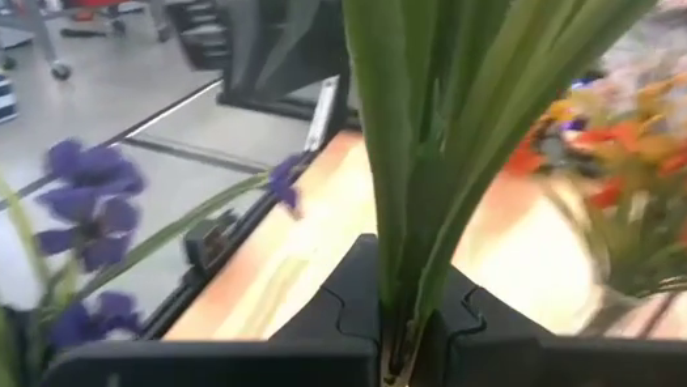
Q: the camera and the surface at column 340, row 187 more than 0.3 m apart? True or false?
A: True.
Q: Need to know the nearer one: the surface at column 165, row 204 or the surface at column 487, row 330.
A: The surface at column 487, row 330 is closest.
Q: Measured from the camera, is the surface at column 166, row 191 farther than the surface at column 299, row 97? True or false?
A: True.
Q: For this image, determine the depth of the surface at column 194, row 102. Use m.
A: I'd estimate 2.84 m.
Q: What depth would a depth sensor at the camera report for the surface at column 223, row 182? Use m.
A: The surface at column 223, row 182 sits about 2.08 m away.
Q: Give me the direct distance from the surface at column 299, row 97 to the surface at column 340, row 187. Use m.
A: Roughly 0.32 m.
